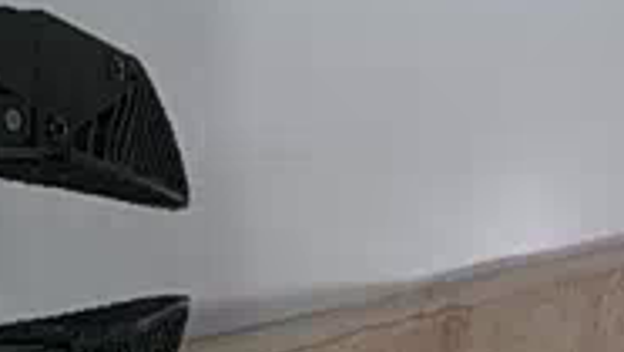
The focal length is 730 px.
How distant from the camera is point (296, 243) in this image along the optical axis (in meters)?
0.312

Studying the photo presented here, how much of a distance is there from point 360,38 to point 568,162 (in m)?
0.123

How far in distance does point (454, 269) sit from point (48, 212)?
0.174 meters

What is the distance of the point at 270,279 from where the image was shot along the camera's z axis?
1.026 feet

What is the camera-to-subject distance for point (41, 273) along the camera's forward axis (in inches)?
11.27

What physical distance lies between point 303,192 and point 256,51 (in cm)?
6.0

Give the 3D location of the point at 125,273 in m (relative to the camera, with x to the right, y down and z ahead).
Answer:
(-0.071, 0.039, 0.295)

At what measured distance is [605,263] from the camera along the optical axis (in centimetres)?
35.9

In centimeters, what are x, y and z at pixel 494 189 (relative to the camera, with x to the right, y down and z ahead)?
(8.6, 0.6, 33.4)

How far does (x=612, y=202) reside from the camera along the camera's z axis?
35.6 centimetres

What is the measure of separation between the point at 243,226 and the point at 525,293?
0.463 feet

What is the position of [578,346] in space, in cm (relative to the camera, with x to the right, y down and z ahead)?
(14.3, 9.1, 36.7)

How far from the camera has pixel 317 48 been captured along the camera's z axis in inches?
11.55

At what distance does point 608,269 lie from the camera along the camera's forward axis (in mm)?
358

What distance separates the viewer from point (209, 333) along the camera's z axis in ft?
1.022

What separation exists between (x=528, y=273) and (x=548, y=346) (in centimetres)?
4.5

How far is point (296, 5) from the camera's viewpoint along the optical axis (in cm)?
28.6
